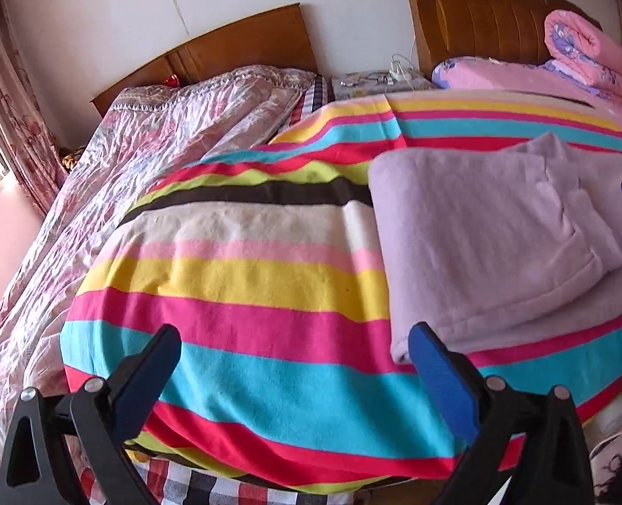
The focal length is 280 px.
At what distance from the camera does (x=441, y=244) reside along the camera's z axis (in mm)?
200

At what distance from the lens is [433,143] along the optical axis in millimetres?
355

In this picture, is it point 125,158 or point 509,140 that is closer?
point 509,140

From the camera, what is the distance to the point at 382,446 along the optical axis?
153mm

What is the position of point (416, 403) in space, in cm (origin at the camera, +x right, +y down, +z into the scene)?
(7.7, 10.8, 16.8)

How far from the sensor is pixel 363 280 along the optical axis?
0.242m

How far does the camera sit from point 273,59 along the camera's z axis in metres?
1.272

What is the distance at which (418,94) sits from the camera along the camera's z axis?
48.2cm

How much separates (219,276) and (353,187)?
18.1cm

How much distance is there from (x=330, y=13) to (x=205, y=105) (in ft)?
2.848

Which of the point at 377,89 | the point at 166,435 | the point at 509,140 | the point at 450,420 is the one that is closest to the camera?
the point at 450,420

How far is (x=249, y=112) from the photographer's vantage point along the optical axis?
3.283 ft

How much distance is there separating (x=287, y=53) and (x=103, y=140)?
1146 millimetres

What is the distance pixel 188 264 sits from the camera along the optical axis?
282 mm

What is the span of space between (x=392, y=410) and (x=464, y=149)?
0.346 m

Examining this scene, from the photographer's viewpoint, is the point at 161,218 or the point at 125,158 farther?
the point at 125,158

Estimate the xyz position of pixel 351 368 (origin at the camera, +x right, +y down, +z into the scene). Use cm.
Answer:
(3.1, 8.6, 19.4)
